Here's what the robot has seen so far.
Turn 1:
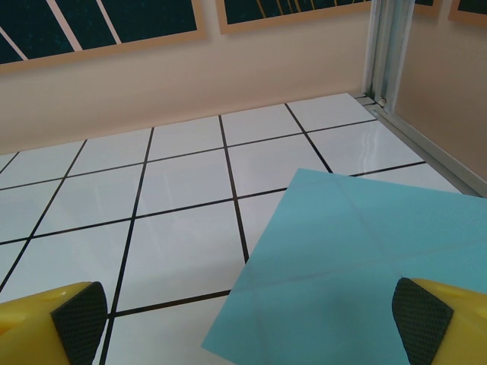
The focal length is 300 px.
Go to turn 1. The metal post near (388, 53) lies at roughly 43 cm from the camera.
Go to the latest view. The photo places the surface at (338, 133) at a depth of 37 cm.
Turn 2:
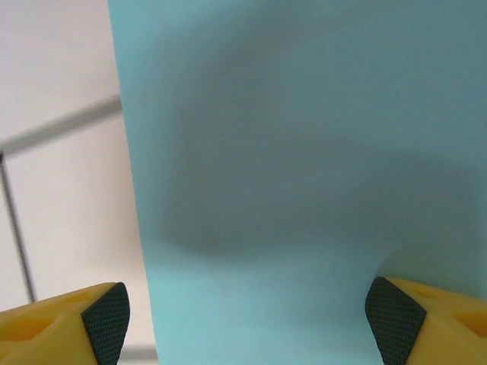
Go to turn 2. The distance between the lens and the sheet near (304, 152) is 10 cm.
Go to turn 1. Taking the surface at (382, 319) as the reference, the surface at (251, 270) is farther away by 4 cm.
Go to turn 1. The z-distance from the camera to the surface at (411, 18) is 40 cm.
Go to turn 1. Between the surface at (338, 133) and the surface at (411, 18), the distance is 20 cm.
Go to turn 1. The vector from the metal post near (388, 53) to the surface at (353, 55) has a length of 5 cm.
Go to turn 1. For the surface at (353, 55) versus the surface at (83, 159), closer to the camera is the surface at (83, 159).
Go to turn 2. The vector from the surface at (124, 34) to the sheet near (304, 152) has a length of 8 cm.
